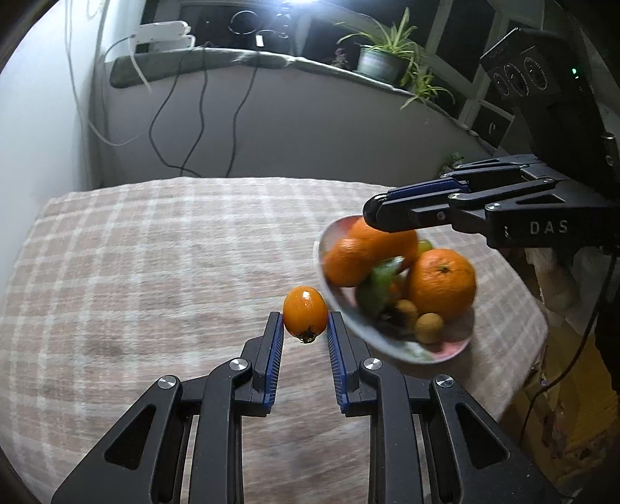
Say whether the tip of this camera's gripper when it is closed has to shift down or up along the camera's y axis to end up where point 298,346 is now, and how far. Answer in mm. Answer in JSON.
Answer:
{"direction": "down", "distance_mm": 32}

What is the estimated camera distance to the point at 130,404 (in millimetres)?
103

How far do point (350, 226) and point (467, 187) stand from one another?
0.451 feet

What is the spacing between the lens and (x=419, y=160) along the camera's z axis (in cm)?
77.1

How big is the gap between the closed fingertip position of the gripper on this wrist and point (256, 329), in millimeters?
62

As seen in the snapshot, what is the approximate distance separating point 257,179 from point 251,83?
297 mm

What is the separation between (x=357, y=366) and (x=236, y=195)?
0.871ft

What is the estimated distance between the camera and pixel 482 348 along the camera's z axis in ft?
0.669

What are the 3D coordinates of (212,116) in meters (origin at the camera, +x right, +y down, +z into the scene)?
(-0.213, -0.322, 0.446)

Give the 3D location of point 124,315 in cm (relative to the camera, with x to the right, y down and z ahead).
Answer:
(-14.5, 4.6, 14.7)

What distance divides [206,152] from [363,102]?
44.1cm

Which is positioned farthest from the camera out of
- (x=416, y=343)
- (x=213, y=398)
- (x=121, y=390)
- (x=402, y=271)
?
(x=402, y=271)

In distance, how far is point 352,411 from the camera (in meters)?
0.067

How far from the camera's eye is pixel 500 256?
0.370 m

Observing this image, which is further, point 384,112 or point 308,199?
point 384,112

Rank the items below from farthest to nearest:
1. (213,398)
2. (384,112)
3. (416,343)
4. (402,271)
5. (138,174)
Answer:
(384,112), (138,174), (402,271), (416,343), (213,398)

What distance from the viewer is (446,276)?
0.176m

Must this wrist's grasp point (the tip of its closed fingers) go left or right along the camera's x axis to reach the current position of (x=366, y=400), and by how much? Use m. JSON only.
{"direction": "right", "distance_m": 0.020}

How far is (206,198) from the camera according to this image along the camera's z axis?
270mm

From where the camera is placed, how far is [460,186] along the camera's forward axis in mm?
125

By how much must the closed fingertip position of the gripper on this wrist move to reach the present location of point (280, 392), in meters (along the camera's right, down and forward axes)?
(-0.017, 0.057, 0.012)

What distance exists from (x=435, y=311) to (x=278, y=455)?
0.163 metres

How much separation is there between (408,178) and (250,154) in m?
0.597

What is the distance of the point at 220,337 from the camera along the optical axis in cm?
16.2

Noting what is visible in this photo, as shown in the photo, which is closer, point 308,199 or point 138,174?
point 308,199

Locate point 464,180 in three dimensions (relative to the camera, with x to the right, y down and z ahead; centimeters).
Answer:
(10.7, -5.2, 12.8)

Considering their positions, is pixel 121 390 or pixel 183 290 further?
pixel 183 290
